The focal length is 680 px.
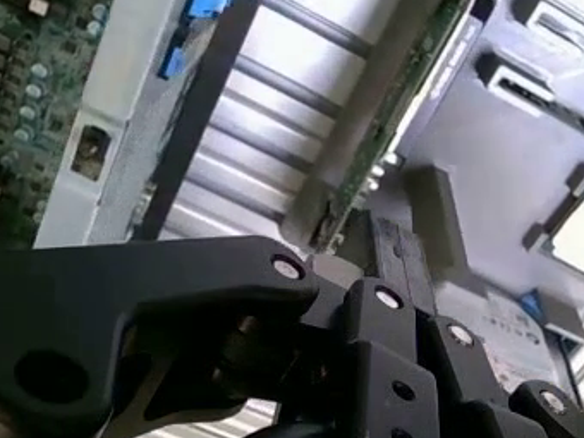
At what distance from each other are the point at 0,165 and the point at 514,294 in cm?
32.7

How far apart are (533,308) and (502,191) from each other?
8.1 centimetres

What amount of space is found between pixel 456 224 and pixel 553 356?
0.403 feet

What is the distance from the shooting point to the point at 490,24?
0.367m

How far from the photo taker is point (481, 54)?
37.4cm

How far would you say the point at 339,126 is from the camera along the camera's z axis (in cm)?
40.4

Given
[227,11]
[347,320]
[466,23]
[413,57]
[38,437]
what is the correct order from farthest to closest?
[227,11] > [413,57] > [466,23] > [347,320] > [38,437]

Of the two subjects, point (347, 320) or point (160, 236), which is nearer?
point (347, 320)

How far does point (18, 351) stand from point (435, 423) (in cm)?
5.0

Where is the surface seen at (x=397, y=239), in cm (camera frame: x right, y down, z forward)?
(2.4, 0.5, 15.5)

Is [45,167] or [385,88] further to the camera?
[45,167]

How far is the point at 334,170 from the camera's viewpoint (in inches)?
16.24

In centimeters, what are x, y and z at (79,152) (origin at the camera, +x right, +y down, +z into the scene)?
(-7.2, -2.2, 24.2)

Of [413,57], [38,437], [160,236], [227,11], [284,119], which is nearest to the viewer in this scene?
[38,437]

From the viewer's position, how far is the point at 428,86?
0.310 meters

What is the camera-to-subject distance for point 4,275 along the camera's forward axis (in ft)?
0.266

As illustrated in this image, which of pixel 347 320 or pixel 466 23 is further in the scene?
pixel 466 23

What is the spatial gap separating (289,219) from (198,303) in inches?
13.33

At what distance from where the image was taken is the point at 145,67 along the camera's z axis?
226mm

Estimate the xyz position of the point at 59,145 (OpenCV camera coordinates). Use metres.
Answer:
(-0.132, -0.041, 0.406)

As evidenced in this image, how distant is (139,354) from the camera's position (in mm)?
94

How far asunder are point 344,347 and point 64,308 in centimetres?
3.9

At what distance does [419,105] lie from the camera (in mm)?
315
